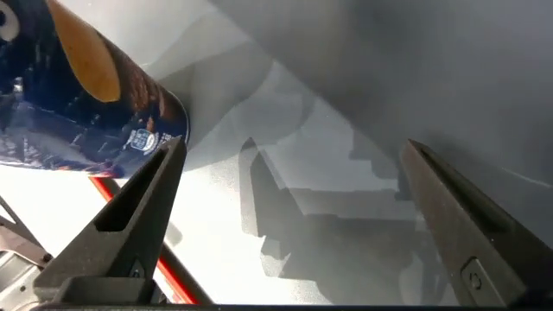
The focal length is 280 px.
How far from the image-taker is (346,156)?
0.607 feet

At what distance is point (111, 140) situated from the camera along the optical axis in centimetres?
12.8

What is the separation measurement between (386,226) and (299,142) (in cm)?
7.6

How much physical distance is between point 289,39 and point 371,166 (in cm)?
11.1

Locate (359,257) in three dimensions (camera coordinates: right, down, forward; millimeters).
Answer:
(51, 62, 169)

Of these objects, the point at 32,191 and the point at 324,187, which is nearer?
the point at 324,187

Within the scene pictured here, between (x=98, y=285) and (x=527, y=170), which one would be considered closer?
(x=98, y=285)

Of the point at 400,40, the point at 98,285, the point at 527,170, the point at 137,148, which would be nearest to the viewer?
the point at 98,285

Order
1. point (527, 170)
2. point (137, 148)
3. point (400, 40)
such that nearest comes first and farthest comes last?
1. point (137, 148)
2. point (527, 170)
3. point (400, 40)

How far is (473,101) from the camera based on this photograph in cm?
18.3

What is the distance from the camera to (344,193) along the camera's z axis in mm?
179

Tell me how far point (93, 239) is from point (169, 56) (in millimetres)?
183

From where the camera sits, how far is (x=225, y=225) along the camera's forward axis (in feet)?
0.608

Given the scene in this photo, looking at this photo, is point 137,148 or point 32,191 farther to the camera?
point 32,191

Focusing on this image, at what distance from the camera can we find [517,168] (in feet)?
0.556

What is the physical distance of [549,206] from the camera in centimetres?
16.2

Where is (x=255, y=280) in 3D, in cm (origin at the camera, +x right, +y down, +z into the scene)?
(-1.2, 7.8, 17.5)

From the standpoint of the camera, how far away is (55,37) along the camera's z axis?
0.093m

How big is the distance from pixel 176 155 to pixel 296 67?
12.3 cm

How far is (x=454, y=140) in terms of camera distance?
0.178 metres

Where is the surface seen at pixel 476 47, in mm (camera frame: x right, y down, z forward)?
(138, -74, 191)

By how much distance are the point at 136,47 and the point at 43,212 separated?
144 mm
